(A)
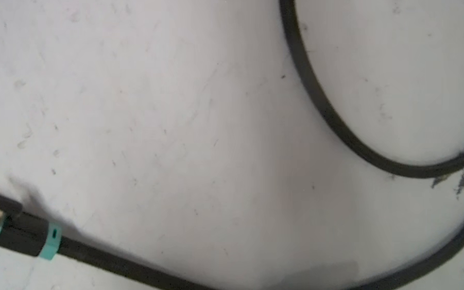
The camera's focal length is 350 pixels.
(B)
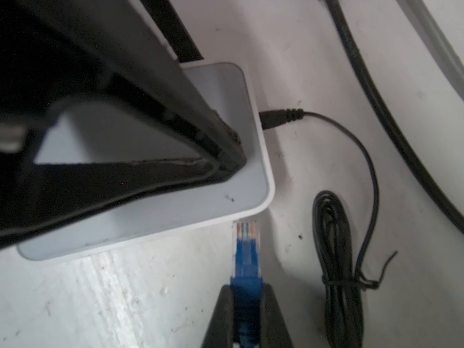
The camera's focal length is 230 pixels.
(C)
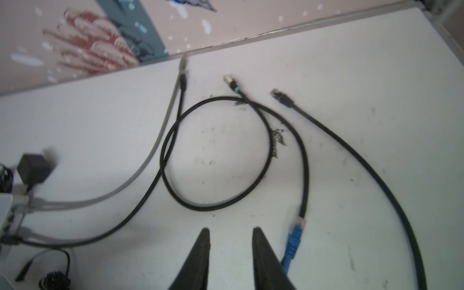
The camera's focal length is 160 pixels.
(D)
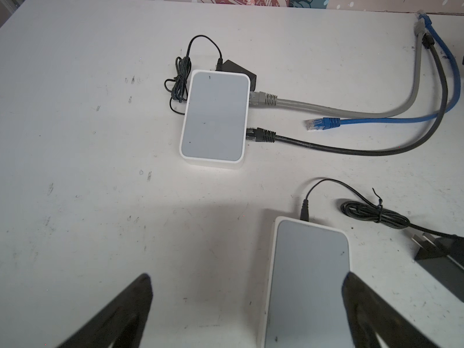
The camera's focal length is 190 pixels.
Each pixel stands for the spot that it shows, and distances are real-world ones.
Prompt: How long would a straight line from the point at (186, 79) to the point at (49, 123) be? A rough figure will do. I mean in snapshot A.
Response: It comes to 0.06 m.

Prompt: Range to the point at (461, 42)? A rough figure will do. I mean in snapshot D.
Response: Somewhere near 0.34 m.

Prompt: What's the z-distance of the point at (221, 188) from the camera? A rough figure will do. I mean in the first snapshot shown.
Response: The point at (221, 188) sits about 0.16 m away.

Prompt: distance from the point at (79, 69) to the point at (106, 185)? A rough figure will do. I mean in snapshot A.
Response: About 0.04 m, straight-line.

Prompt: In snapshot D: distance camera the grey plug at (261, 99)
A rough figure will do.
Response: Maybe 0.23 m.

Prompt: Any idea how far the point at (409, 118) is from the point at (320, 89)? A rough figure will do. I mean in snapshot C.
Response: Roughly 0.12 m in a straight line.

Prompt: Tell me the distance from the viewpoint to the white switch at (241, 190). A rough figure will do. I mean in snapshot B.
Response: It's 0.10 m away.

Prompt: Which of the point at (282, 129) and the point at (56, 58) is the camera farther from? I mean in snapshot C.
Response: The point at (56, 58), I'd say.

